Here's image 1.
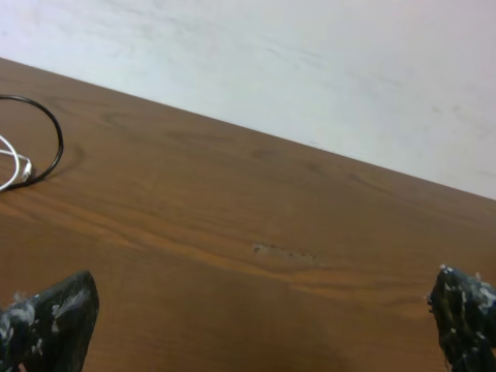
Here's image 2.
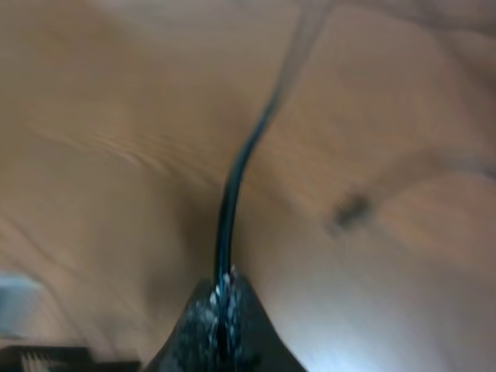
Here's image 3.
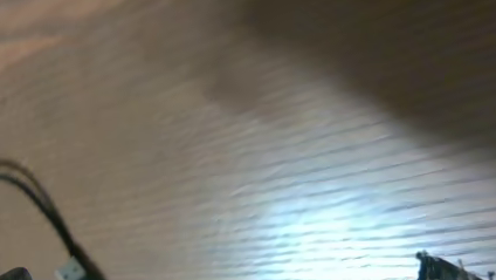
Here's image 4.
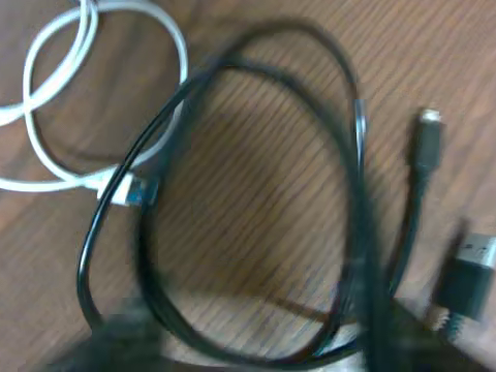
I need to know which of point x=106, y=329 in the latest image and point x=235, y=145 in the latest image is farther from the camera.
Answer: point x=235, y=145 in the latest image
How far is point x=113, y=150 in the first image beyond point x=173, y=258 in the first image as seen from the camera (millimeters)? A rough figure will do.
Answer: 121 mm
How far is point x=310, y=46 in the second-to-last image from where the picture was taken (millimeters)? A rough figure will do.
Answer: 144 mm
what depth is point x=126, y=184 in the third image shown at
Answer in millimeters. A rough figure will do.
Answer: 181 mm
